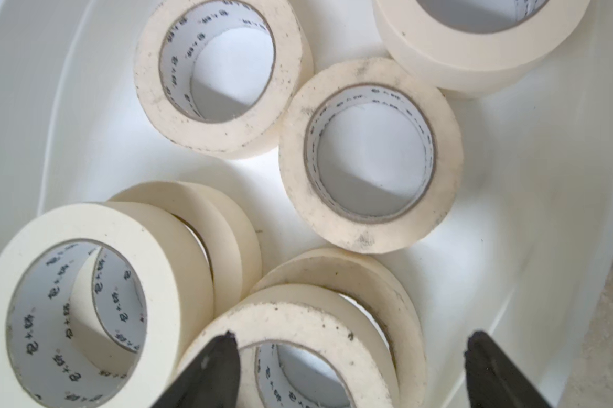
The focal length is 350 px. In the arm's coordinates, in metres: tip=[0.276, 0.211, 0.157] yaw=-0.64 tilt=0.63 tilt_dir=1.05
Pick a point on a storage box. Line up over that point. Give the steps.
Storage box: at (9, 84)
Where the gripper would land: (365, 279)
Gap right in the picture ≈ -0.208 m
Gap up in the picture ≈ 0.104 m
Picture right, in the arm's axes = (cos(yaw), sin(yaw)) = (cos(-0.64), sin(-0.64)) = (0.802, -0.597)
Picture up, in the arm's axes = (-sin(yaw), cos(yaw)) = (0.597, 0.802)
Move = gap right × picture right + gap up × picture up = -0.208 × (0.802, -0.597) + 0.104 × (0.597, 0.802) = (-0.105, 0.208) m
New position = tip + move = (0.276, 0.211) + (-0.105, 0.208) = (0.171, 0.419) m
Length of the move = √((-0.105)² + 0.208²) = 0.233 m
Lined up before the move (within 0.02 m)? 0.233 ≥ 0.02, so no
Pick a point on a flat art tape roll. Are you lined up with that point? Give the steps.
Flat art tape roll: at (315, 318)
Where the gripper would land: (365, 279)
Gap right in the picture ≈ -0.023 m
Gap up in the picture ≈ -0.011 m
Picture right, in the arm's axes = (cos(yaw), sin(yaw)) = (cos(-0.64), sin(-0.64)) = (0.802, -0.597)
Picture up, in the arm's axes = (-sin(yaw), cos(yaw)) = (0.597, 0.802)
Move = gap right × picture right + gap up × picture up = -0.023 × (0.802, -0.597) + (-0.011) × (0.597, 0.802) = (-0.025, 0.005) m
New position = tip + move = (0.276, 0.211) + (-0.025, 0.005) = (0.251, 0.216) m
Length of the move = √((-0.025)² + 0.005²) = 0.025 m
Lined up (within 0.02 m)? 0.025 ≥ 0.02, so no
